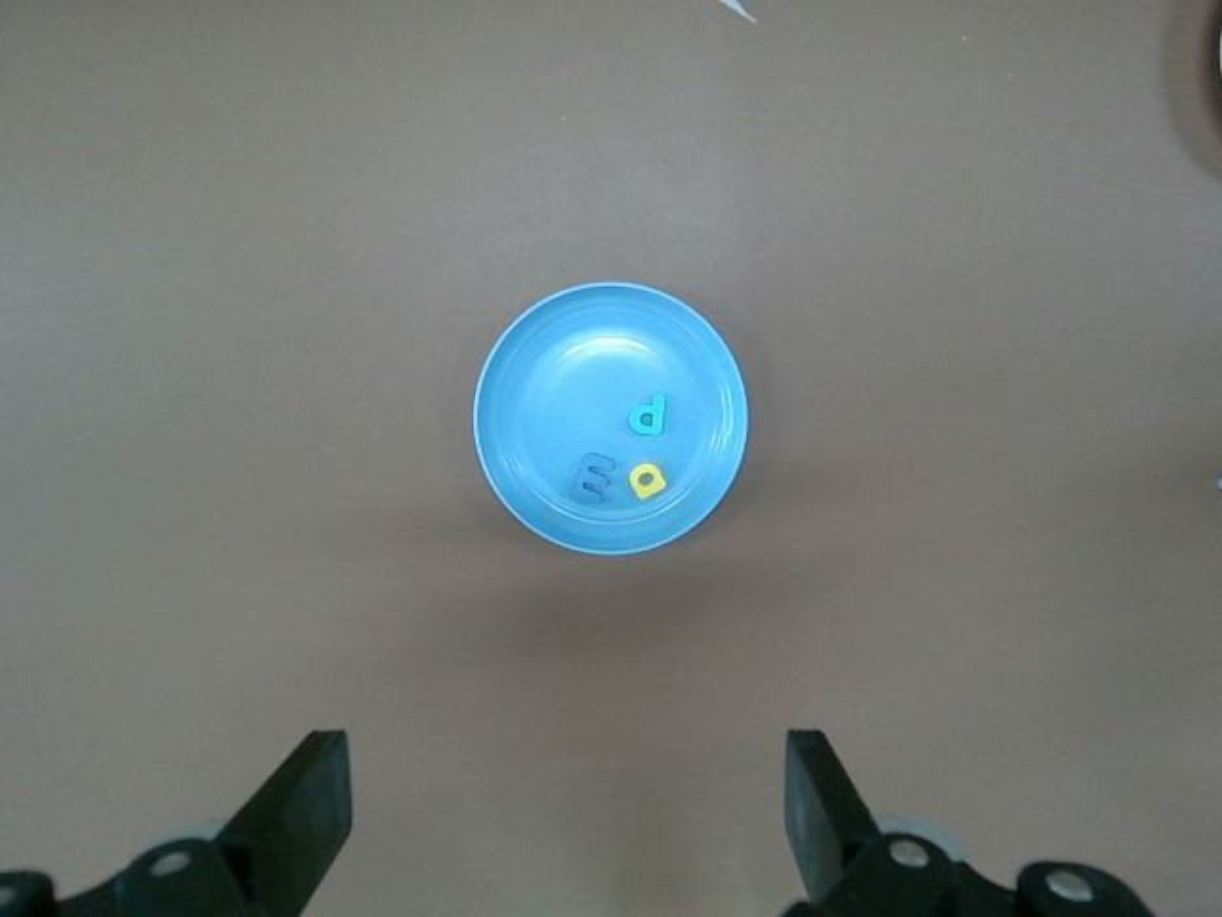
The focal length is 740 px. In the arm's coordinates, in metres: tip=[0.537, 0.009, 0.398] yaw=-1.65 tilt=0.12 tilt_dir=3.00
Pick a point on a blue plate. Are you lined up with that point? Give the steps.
Blue plate: at (608, 396)
Where the gripper would land: (606, 441)
Gap right in the image ≈ 0.002 m
Gap up in the image ≈ 0.033 m
Image right, in the arm's axes = (cos(yaw), sin(yaw)) = (cos(-1.65), sin(-1.65)) = (-0.079, -0.997)
Image up, in the arm's axes = (-sin(yaw), cos(yaw)) = (0.997, -0.079)
Move = gap right · image right + gap up · image up = 0.002 · (-0.079, -0.997) + 0.033 · (0.997, -0.079) = (0.033, -0.005) m
New position = tip + move = (0.537, 0.009) + (0.033, -0.005) = (0.570, 0.004) m
Distance to move = √(0.033² + (-0.005)²) = 0.033 m
Lined up (within 0.02 m)? 0.033 ≥ 0.02, so no
